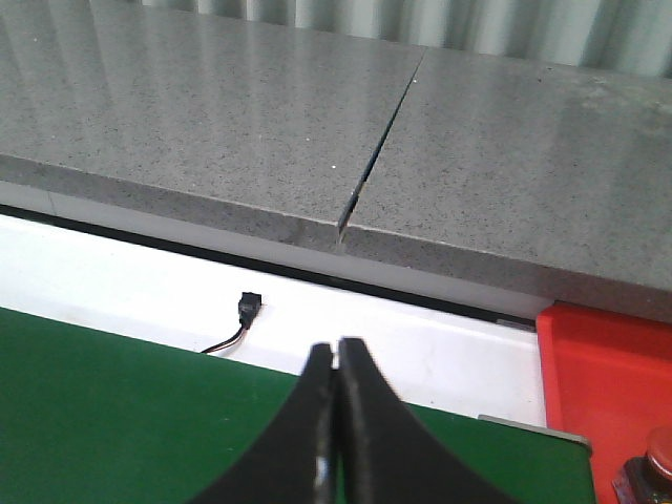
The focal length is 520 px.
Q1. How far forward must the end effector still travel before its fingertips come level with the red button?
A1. 195 mm

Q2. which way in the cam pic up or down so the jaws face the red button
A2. Down

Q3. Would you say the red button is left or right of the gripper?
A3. Right

